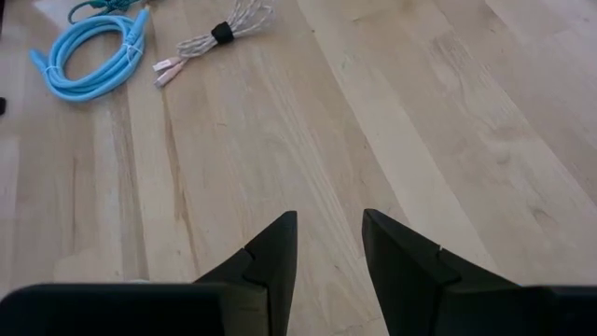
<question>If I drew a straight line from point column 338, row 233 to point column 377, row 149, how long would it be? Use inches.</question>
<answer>3.5 inches</answer>
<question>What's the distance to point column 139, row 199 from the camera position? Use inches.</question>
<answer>12.1 inches</answer>
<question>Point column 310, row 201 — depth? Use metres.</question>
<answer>0.279 metres</answer>
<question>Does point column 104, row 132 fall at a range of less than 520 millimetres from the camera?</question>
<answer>yes</answer>
